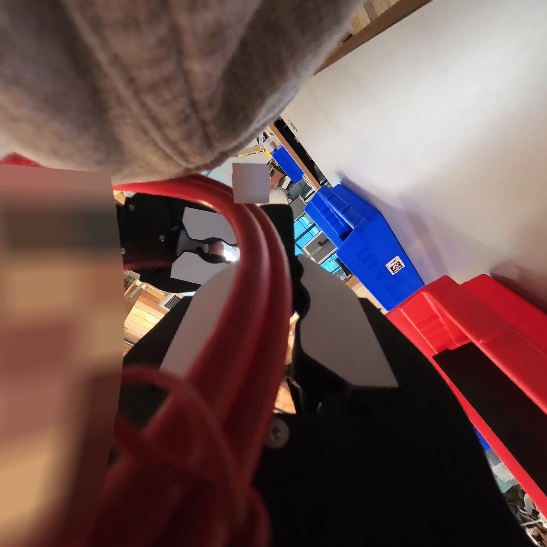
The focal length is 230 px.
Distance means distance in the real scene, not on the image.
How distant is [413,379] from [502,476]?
223.6 cm

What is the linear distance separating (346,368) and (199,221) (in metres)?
0.17

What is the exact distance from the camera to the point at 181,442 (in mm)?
57

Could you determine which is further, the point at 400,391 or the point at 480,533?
the point at 400,391

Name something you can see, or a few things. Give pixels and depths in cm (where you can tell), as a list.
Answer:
- red bin (473, 325): 17.6 cm
- coiled red cable (254, 310)
- grey sleeve (133, 89): 5.2 cm
- blue bin (355, 236): 39.0 cm

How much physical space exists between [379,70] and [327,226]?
0.51 metres

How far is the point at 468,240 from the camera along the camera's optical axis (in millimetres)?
196

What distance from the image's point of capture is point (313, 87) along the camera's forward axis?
0.25 meters

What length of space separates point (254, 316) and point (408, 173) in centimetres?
20.8

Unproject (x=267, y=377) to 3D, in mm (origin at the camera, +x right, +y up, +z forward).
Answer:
(-2, -31, 68)

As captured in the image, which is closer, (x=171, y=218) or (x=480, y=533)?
(x=480, y=533)

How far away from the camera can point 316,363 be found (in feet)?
0.22

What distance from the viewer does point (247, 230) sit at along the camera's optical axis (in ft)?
0.31

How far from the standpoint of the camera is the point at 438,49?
0.10 metres

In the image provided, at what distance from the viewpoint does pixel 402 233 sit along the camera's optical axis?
363mm

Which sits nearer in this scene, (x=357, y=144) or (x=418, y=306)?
(x=418, y=306)

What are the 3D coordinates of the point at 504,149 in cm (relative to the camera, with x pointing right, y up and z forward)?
(10.5, 5.6, 10.4)

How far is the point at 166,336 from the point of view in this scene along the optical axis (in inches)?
3.00
